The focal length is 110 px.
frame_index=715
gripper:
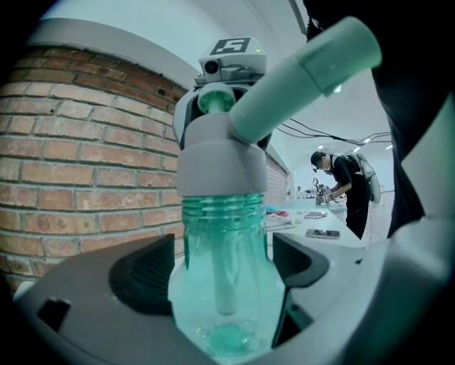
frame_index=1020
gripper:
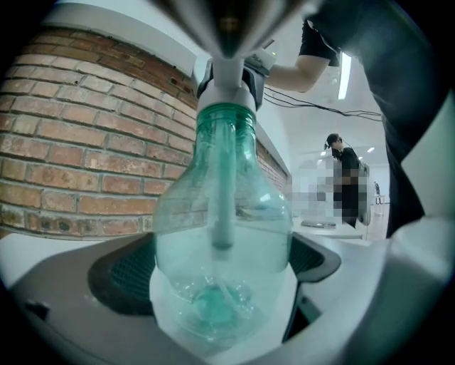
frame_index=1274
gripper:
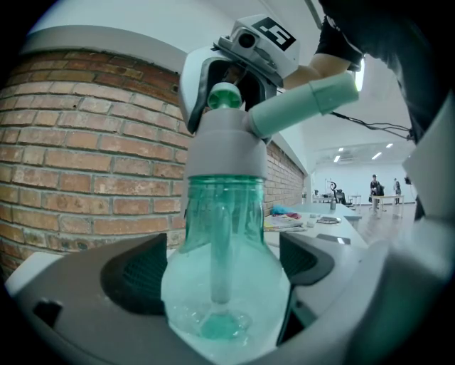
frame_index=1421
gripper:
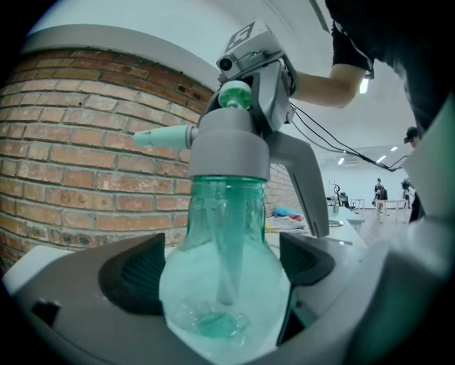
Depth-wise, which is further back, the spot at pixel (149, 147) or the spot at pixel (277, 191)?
the spot at pixel (277, 191)
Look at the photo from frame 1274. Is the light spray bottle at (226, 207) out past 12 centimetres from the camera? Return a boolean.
false
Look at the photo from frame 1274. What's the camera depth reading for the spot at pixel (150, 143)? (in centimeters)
approx. 29.2 centimetres
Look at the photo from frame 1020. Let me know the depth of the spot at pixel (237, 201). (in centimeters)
approx. 6.8 centimetres
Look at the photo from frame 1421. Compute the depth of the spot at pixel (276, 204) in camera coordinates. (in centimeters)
approx. 91.9 centimetres
